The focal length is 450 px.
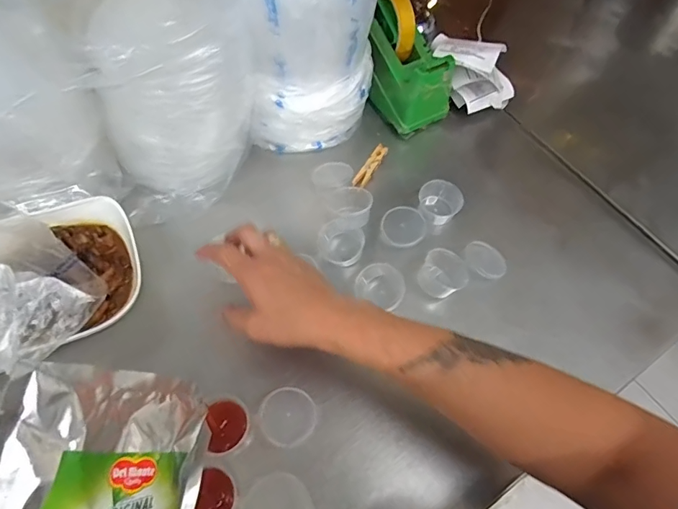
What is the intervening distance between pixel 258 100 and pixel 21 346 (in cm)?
33.5

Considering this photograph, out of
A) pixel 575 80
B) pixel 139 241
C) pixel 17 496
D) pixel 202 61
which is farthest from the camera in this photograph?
pixel 575 80

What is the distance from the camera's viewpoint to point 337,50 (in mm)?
464

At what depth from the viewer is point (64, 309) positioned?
0.402m

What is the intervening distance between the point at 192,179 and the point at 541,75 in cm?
82.4

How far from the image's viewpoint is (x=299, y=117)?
52.0 cm

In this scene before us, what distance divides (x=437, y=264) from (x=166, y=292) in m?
0.306

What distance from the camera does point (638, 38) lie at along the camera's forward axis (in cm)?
87.4

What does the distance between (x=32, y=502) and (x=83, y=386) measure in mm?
62

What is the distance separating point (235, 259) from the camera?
1.225 feet

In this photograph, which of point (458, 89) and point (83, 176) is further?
point (458, 89)

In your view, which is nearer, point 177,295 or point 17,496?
point 17,496

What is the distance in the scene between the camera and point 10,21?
373 millimetres

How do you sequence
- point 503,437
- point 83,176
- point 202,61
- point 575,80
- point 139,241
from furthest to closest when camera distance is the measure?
1. point 575,80
2. point 139,241
3. point 83,176
4. point 202,61
5. point 503,437

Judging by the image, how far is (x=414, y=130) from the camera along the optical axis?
1.967 feet

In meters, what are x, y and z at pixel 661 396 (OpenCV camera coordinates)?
(1.103, 0.484, 1.534)

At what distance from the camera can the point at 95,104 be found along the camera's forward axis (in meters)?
0.427

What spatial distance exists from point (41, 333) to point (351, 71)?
0.408 m

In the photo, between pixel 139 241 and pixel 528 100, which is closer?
pixel 139 241

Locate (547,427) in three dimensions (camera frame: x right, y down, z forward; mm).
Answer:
(138, 115, 297)

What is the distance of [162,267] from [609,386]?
19.61 inches

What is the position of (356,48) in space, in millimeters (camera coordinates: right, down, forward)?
(19, -222, 484)

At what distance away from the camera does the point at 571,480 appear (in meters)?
0.295
